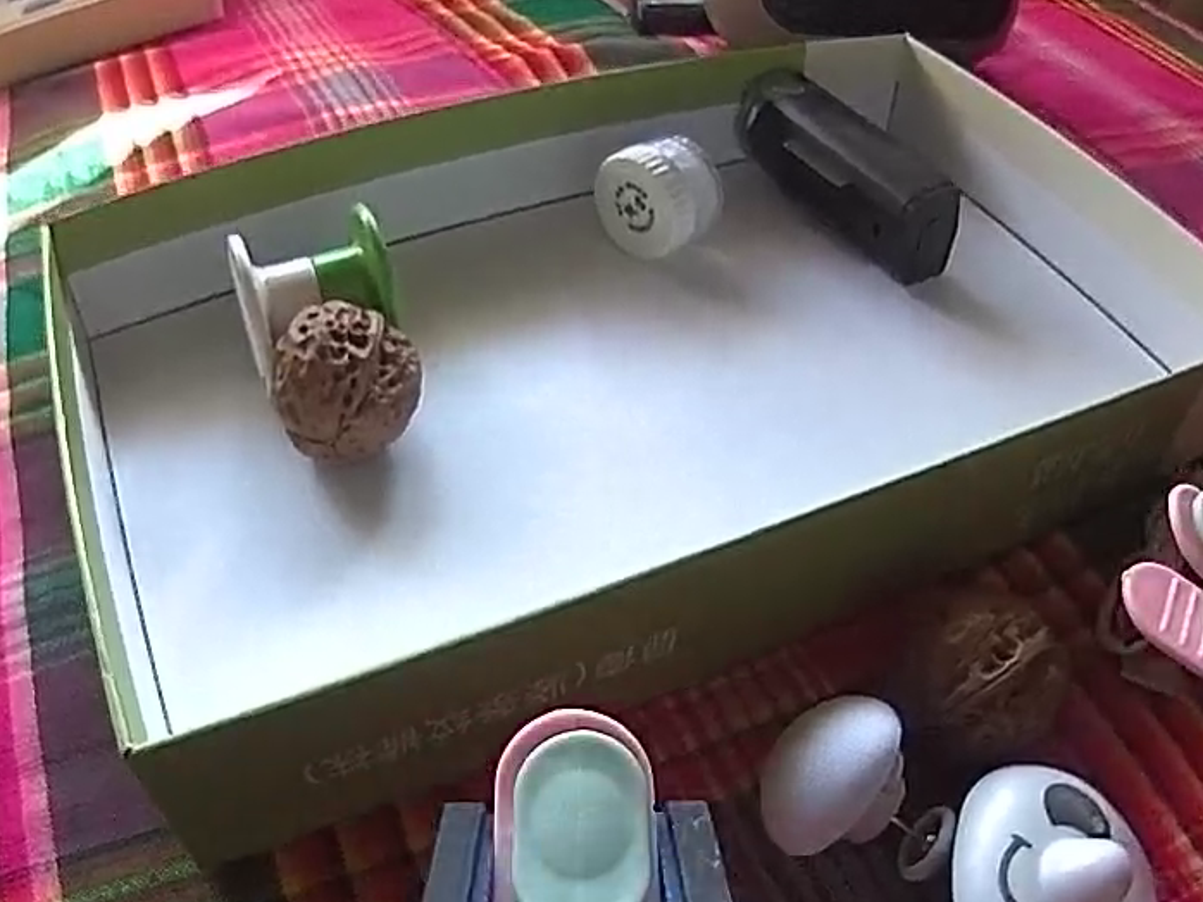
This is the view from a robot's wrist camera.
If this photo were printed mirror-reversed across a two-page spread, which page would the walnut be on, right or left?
right
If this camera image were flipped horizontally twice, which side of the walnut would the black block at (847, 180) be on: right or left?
right
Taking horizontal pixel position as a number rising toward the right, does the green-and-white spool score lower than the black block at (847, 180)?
yes
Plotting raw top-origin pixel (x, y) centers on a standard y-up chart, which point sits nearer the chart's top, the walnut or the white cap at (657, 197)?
the walnut
